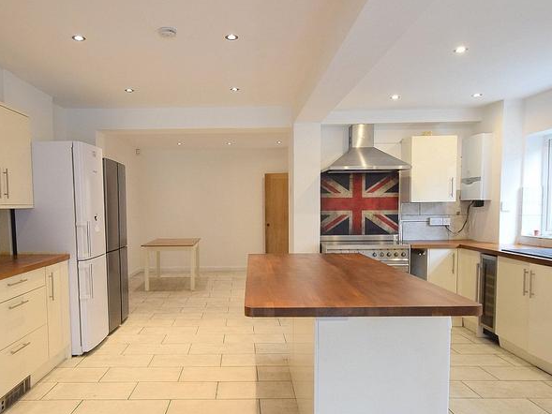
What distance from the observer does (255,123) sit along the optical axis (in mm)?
4974

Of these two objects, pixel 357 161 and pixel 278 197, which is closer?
pixel 357 161

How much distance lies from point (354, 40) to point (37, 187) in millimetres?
2792

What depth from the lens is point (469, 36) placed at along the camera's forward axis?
9.74 ft

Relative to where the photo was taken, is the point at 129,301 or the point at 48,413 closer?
the point at 48,413

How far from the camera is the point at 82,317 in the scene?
3.37 m

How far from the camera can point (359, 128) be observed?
5147 millimetres

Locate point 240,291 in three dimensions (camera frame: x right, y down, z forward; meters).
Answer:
(-0.57, 1.31, 6.07)

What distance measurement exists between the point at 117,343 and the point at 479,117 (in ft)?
15.5

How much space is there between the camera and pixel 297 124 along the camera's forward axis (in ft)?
16.1

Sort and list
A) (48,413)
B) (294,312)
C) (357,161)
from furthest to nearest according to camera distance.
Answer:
(357,161), (48,413), (294,312)

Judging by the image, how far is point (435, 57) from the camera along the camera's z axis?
3.35 meters

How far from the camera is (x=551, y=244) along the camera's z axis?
428 cm

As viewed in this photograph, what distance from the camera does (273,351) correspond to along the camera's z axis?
355 centimetres

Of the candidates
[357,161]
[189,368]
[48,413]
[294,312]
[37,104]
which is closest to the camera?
[294,312]

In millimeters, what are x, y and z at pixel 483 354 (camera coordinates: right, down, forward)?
(1807, 1320, 3694)

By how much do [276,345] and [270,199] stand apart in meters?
4.52

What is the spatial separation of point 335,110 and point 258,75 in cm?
166

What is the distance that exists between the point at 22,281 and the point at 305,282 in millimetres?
1939

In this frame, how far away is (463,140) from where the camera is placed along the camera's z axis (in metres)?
5.27

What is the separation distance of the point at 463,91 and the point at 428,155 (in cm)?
81

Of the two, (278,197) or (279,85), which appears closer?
(279,85)

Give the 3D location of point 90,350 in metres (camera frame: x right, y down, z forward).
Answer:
(-1.69, 1.30, 3.43)
